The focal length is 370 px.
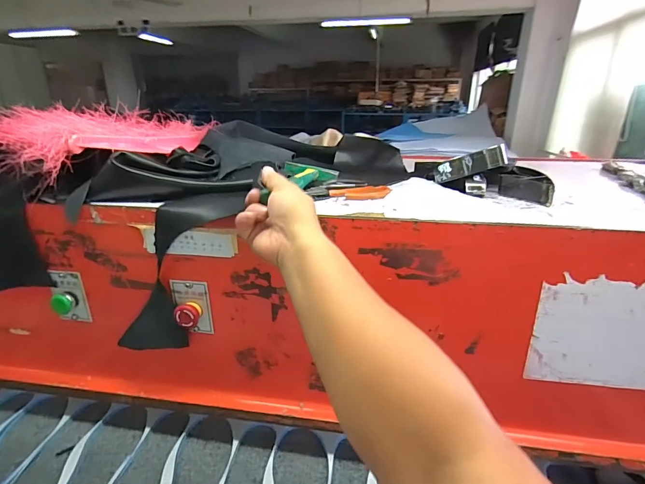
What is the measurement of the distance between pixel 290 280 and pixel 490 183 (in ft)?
1.401

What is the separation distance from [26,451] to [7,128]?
52.1 centimetres

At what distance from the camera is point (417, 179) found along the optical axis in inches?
24.60

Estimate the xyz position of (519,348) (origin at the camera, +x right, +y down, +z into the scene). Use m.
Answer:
(0.267, 0.145, 0.505)

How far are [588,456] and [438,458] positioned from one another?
460mm

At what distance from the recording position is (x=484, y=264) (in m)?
0.471

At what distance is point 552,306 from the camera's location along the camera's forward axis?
1.556 ft

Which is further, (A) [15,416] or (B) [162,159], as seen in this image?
(A) [15,416]

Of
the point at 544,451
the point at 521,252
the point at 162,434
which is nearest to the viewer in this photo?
the point at 521,252

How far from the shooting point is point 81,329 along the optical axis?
727 millimetres

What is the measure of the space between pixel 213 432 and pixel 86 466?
0.196m

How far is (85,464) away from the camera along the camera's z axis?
1.957ft

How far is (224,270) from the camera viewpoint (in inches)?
21.25

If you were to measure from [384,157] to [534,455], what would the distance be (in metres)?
0.577

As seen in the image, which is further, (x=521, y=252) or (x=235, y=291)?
(x=235, y=291)

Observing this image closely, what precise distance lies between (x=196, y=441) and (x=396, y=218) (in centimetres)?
51.2

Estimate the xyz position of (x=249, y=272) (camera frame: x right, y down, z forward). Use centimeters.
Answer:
(-10.5, 4.4, 53.4)

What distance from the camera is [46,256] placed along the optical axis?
58.7cm

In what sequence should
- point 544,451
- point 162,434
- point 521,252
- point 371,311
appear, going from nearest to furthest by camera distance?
point 371,311, point 521,252, point 544,451, point 162,434

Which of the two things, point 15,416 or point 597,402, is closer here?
point 597,402

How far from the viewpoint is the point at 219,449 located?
2.061 feet

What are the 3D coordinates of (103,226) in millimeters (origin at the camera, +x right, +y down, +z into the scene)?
(-325, -22, 550)

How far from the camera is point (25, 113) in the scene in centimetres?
52.3
